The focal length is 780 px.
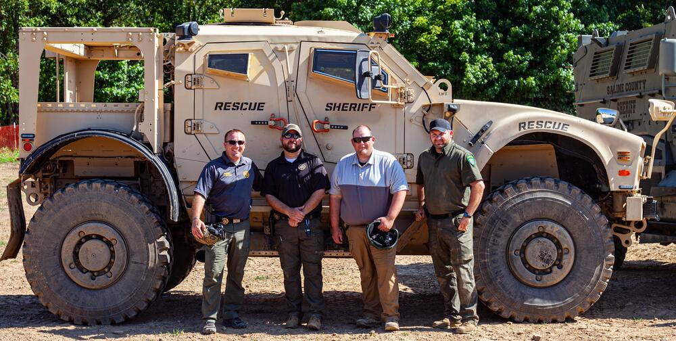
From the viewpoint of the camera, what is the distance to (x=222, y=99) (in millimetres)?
7391

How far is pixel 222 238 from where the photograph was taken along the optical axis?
7.01m

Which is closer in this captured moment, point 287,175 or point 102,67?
point 287,175

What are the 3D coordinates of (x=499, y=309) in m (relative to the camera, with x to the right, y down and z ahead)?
(1.52, 1.30, 7.27)

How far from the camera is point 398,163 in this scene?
7.02 metres

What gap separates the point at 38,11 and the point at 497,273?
21.7 meters

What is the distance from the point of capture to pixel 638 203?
7355mm

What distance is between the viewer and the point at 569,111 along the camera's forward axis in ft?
62.6

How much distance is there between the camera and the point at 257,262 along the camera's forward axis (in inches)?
433

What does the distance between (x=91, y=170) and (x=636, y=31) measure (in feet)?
22.9

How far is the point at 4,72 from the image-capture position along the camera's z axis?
25109 millimetres

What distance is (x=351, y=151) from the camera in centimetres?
745

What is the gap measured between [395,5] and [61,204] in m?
12.7

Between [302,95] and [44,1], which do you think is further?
[44,1]

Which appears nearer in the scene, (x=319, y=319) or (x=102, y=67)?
(x=319, y=319)

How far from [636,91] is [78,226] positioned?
670 centimetres

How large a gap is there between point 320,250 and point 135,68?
52.1ft

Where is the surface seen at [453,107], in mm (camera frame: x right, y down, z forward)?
(1092, -595, 7305)

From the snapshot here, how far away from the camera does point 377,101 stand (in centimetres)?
726

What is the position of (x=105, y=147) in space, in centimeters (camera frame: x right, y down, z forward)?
(-231, -23, 768)

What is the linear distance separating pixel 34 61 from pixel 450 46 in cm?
1207
